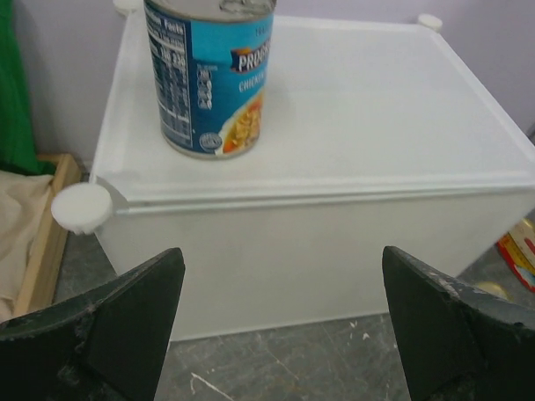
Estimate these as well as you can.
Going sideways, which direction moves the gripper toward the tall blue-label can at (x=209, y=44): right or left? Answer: left
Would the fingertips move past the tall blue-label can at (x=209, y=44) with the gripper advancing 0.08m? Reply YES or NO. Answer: NO
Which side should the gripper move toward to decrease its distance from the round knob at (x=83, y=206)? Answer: left
